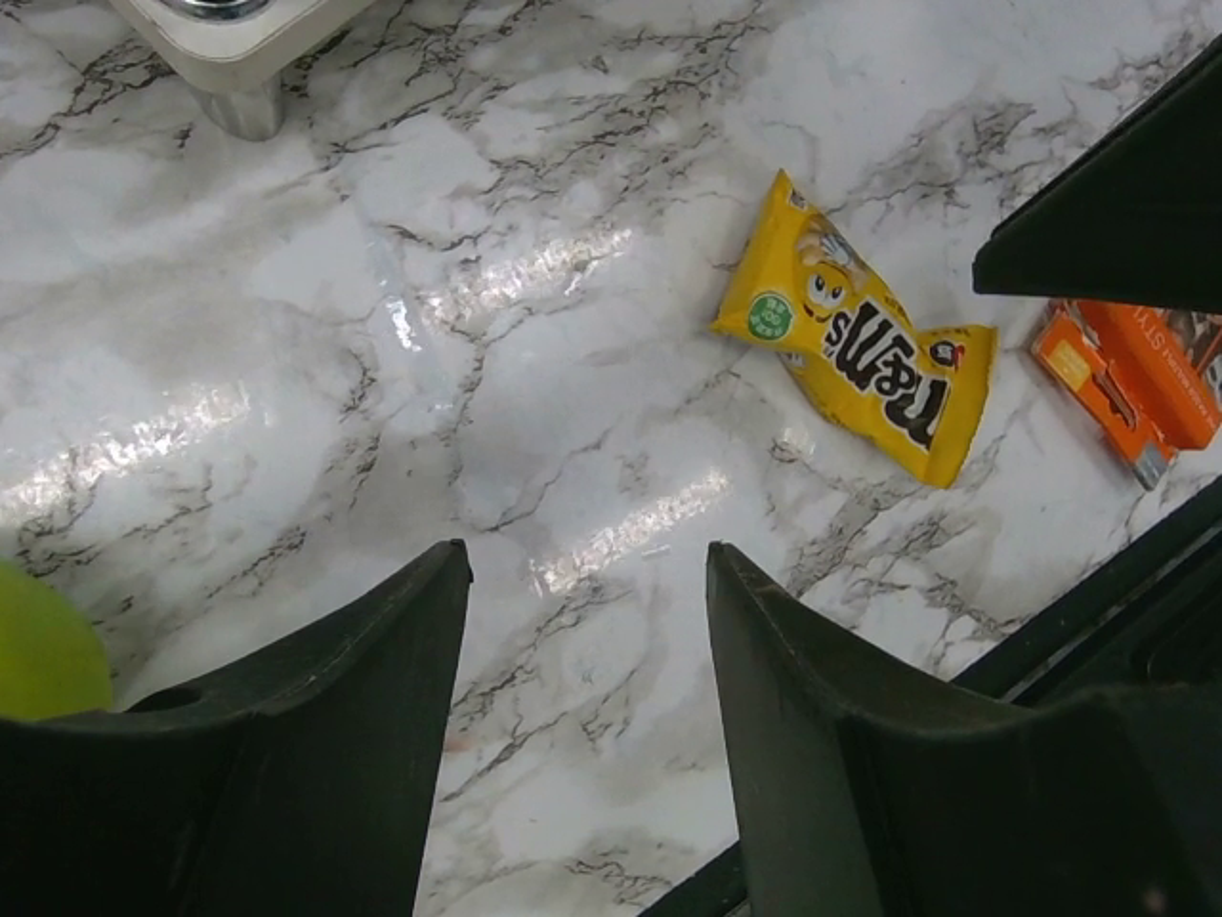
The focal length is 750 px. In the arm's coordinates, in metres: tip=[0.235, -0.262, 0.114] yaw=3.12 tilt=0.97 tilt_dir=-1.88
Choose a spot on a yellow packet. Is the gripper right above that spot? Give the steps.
Yellow packet: at (909, 390)
Going straight down, the gripper lands at: (480, 538)
Offset right in the picture ~ 0.155 m
Offset up in the picture ~ 0.051 m
Picture right, in the arm's axes = (cos(yaw), sin(yaw)) = (cos(3.12), sin(3.12)) = (-1.000, 0.022)
Picture up, in the arm's axes = (-sin(yaw), cos(yaw)) = (-0.022, -1.000)
Move = offset right * picture right + offset up * picture up = 0.155 * (-1.000, 0.022) + 0.051 * (-0.022, -1.000) = (-0.156, -0.048) m
Goal = tip + move = (0.235, -0.262) + (-0.156, -0.048) = (0.079, -0.310) m
Length of the move = sqrt((-0.156)**2 + (-0.048)**2) = 0.163 m
Lined up (within 0.02 m)? 0.163 >= 0.02, so no
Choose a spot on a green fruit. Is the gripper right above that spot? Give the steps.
Green fruit: at (52, 658)
Going straight down, the gripper lands at: (480, 538)
Offset right in the picture ~ -0.104 m
Offset up in the picture ~ -0.021 m
Picture right, in the arm's axes = (cos(yaw), sin(yaw)) = (cos(3.12), sin(3.12)) = (-1.000, 0.022)
Picture up, in the arm's axes = (-sin(yaw), cos(yaw)) = (-0.022, -1.000)
Move = offset right * picture right + offset up * picture up = -0.104 * (-1.000, 0.022) + (-0.021) * (-0.022, -1.000) = (0.104, 0.019) m
Goal = tip + move = (0.235, -0.262) + (0.104, 0.019) = (0.339, -0.243) m
Length of the move = sqrt(0.104**2 + 0.019**2) = 0.106 m
Lined up (within 0.02 m)? 0.106 >= 0.02, so no
